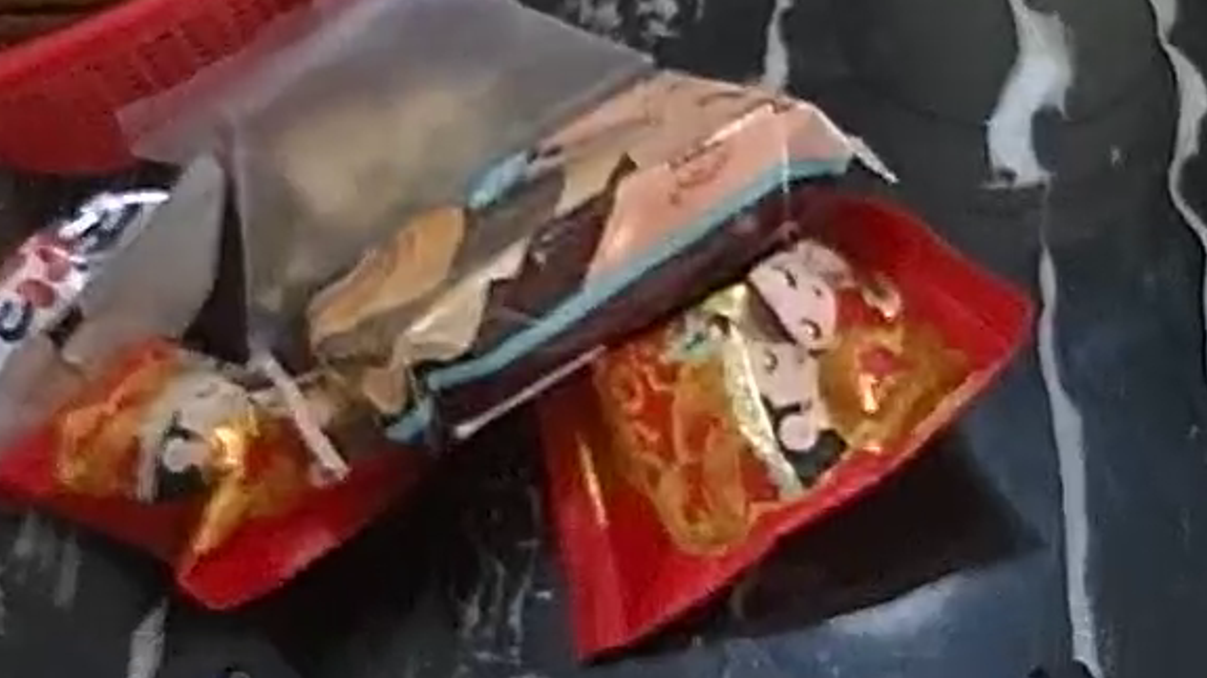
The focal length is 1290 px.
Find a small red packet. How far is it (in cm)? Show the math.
Location: (794, 385)
Edge pixels: (559, 544), (965, 261)
Size in the image = √((965 − 559)² + (544 − 261)²) = 495 px
Real size ≈ 7.7 cm
Depth = focal length × real size ÷ size in the image = 1290 × 7.7 ÷ 495 = 20.1 cm
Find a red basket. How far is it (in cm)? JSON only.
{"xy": [49, 101], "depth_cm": 24.1}
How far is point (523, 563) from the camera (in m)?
0.206
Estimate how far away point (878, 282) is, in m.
0.202
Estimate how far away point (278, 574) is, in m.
0.192
